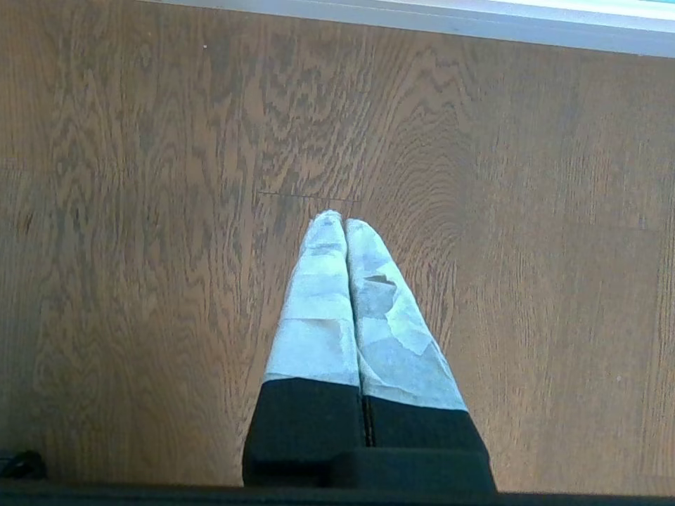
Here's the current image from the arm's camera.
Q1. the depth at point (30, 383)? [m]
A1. About 0.552 m.

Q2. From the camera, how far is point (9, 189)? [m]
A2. About 0.539 m.

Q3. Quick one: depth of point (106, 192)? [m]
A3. About 0.554 m.

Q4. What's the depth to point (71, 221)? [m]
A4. About 0.550 m.

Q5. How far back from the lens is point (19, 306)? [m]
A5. About 0.547 m.

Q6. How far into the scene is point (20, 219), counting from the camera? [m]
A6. About 0.543 m.

